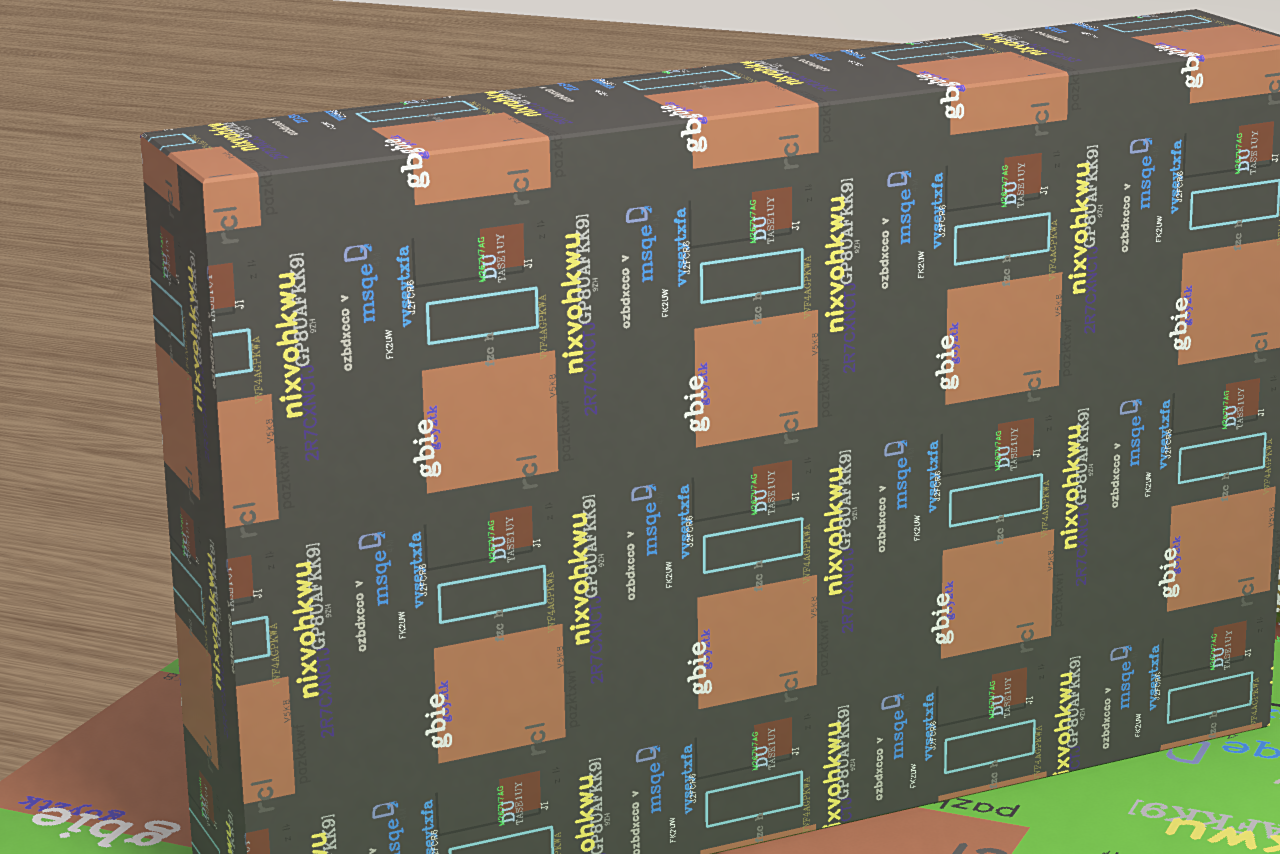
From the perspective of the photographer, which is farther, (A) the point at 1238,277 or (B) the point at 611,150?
(A) the point at 1238,277

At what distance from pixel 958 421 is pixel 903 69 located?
93 mm

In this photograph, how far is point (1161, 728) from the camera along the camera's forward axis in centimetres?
84.9

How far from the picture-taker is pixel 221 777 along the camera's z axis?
75.0 centimetres

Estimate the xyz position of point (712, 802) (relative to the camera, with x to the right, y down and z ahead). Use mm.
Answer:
(19, 99, 792)

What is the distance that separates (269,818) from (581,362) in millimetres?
135

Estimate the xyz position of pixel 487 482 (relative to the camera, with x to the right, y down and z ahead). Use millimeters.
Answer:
(-37, 14, 735)

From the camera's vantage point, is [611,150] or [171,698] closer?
[611,150]

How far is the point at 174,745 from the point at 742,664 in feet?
0.602

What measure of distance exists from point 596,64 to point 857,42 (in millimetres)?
515

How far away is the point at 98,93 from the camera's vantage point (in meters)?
5.396

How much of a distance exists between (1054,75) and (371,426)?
0.652ft

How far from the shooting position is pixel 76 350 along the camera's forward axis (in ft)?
13.031

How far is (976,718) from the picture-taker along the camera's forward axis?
82.0cm

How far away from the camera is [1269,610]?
85.2cm

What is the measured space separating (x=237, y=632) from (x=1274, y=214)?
30.2cm

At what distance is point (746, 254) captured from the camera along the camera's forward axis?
0.747 m

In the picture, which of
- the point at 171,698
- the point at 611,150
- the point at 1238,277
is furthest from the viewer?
the point at 171,698

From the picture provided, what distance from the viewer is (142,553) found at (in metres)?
3.283

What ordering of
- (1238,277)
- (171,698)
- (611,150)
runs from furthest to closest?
(171,698) → (1238,277) → (611,150)

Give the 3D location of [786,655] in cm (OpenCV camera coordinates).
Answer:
(3.8, 6.0, 78.8)

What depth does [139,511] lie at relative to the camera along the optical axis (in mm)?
3404
